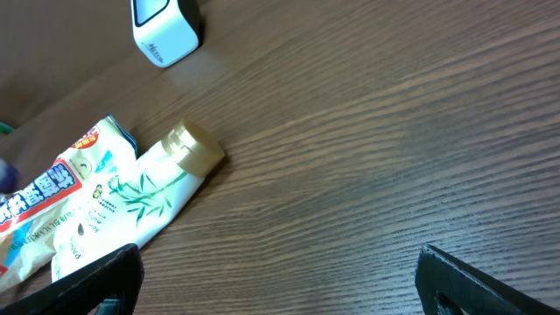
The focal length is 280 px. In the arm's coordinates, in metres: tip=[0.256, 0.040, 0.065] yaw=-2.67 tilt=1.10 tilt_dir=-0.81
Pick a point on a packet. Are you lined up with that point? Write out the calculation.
Packet: pixel (39, 208)
Where the gripper would land if lowered vertically: (348, 294)
Gap right in the image: about -0.304 m
Gap up in the image: about 0.092 m
Image right, in the arm's axes = (cos(yaw), sin(yaw)) = (cos(-2.67), sin(-2.67)) = (-0.891, -0.454)
Image up, in the arm's axes = (-sin(yaw), cos(yaw)) = (0.454, -0.891)
Move = gap right * image right + gap up * image up = -0.304 * (-0.891, -0.454) + 0.092 * (0.454, -0.891) = (0.313, 0.056) m
Goal = tip + move = (0.256, 0.040) + (0.313, 0.056) = (0.569, 0.096) m
Length of the move = sqrt(0.313^2 + 0.056^2) = 0.318 m
Lined up (within 0.02 m)? 0.318 >= 0.02, so no
